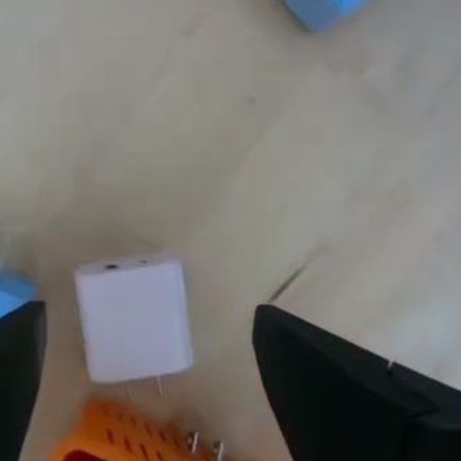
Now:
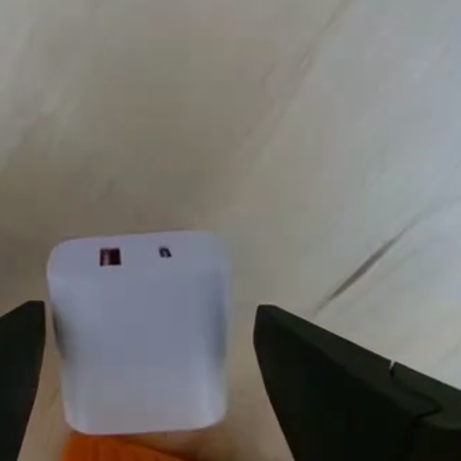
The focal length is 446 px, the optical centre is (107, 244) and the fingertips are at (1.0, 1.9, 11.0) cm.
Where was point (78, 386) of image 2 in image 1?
[94, 352]
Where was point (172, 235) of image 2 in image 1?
[151, 253]
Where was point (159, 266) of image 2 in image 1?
[141, 271]
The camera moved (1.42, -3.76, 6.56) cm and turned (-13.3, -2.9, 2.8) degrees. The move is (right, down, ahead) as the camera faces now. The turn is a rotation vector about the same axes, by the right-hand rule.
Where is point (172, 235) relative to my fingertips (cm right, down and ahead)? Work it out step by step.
Same point in image 1: (151, 253)
Lens distortion: small
With the camera's turn undone = (151, 253) rotated by (13.3, 2.9, -2.8) degrees = (173, 145)
Shift in y = 145 - 235 = -90 px
Pixels from centre = 145 - 244 = -99 px
Depth = (focal length * move down - pixels from centre * move ahead) / shift = (446 * (-3.76) - (-99) * 6.56) / (-90) = (-1676.96 - (-649.44)) / (-90) = -1027.52 / (-90) = 11.4 cm
Right of the camera = (x - centre x) * depth / focal length = (172 - 107) * 11.4 / 446 = 1.7 cm
Down from the camera = (y - centre y) * depth / focal length = (235 - 244) * 11.4 / 446 = -0.2 cm
Offset = (right, down, depth) - fingertips = (1.7, -0.2, 11.4) - (1.0, 1.9, 11.0) = (0.7, -2.1, 0.4) cm
Would closing now pinch that exact spot? no
